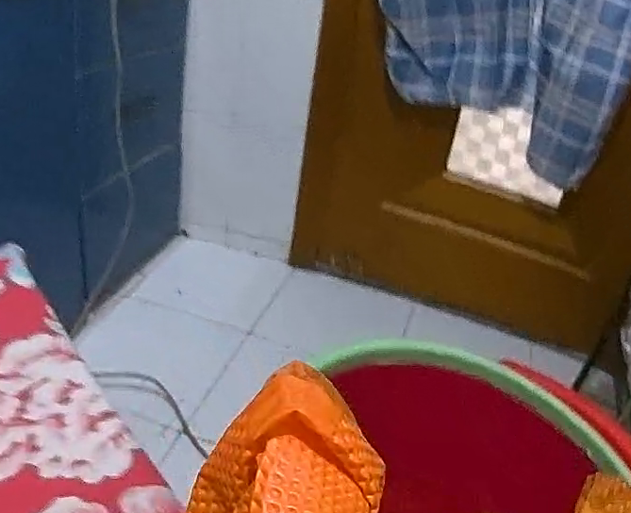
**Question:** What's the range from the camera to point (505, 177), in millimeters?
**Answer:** 1176 mm

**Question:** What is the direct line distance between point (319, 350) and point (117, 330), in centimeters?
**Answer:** 41.9 cm

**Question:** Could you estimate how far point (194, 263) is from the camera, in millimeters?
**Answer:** 1387 mm

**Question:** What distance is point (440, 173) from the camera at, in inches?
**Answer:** 47.5 in

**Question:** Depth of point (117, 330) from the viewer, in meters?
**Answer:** 1.145 m

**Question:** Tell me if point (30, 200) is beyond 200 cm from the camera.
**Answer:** no

